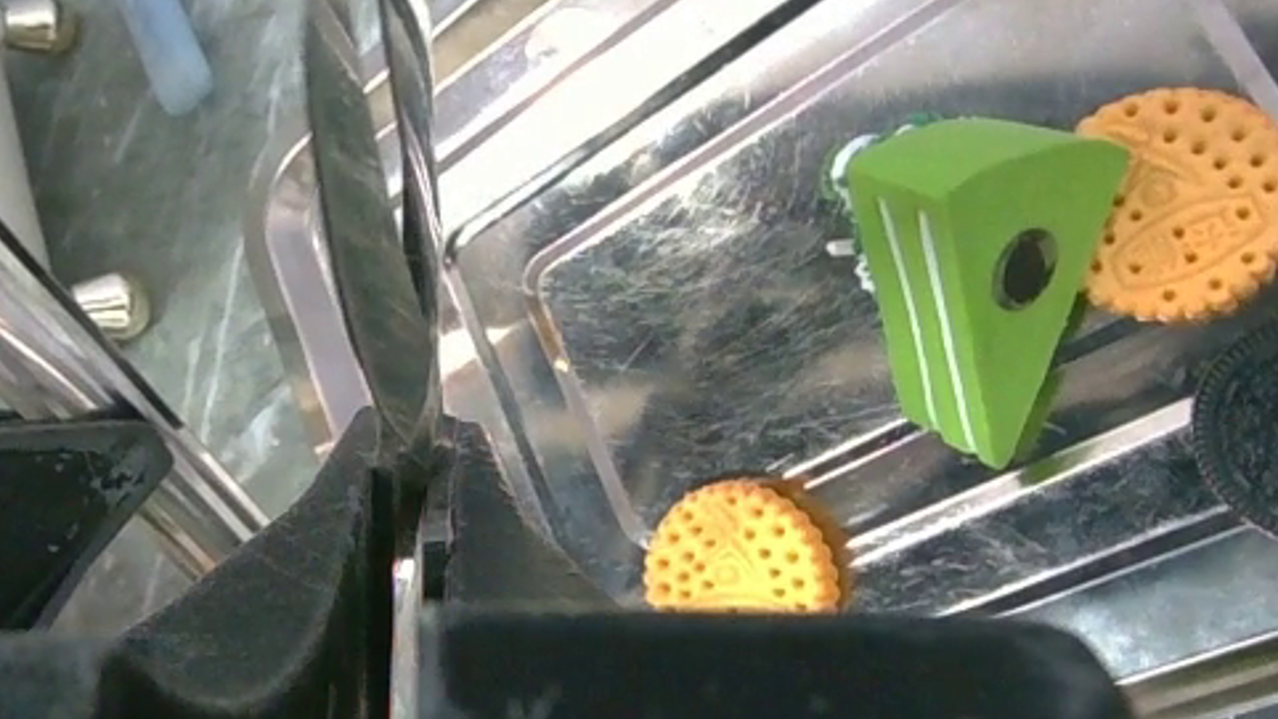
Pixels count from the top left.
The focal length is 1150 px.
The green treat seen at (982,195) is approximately four centimetres in width.
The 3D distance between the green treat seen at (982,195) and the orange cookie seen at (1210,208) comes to five centimetres.
